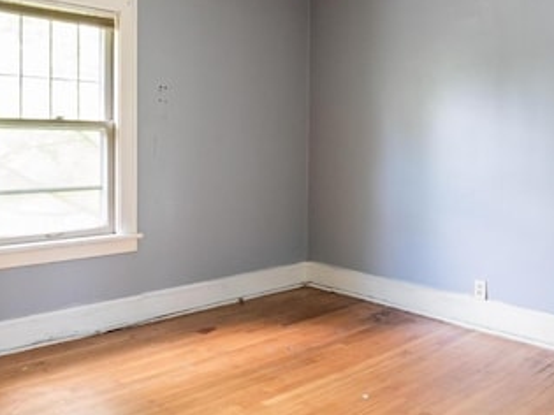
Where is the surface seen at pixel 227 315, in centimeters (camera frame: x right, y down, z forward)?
(-33, 75, 405)

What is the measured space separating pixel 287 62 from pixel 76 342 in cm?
261

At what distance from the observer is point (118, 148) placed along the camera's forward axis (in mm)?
3703

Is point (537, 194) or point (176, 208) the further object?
point (176, 208)

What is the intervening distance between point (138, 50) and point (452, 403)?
2844 millimetres

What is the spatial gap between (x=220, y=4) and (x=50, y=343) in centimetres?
257

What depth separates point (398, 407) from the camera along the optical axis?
2597 millimetres

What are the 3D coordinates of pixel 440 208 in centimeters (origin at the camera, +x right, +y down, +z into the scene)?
(115, 0, 381)

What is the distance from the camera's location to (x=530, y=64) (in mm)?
3231

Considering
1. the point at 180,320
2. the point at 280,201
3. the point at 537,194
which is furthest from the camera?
the point at 280,201

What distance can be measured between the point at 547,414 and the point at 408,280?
165 cm

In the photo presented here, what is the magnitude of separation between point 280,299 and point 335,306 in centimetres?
46

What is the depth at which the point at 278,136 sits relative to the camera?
15.1 ft

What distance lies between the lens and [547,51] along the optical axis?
3.14 meters

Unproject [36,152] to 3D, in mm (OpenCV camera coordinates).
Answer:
(-1435, -346, 3449)

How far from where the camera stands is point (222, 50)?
417cm

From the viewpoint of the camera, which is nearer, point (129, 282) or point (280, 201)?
point (129, 282)

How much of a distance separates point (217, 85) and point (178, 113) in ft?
1.31

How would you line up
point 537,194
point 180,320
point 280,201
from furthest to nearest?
point 280,201, point 180,320, point 537,194

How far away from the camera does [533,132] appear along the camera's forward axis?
3.26 metres

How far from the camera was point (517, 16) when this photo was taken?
326 centimetres

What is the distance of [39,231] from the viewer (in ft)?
11.5

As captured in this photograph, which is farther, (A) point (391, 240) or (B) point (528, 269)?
(A) point (391, 240)
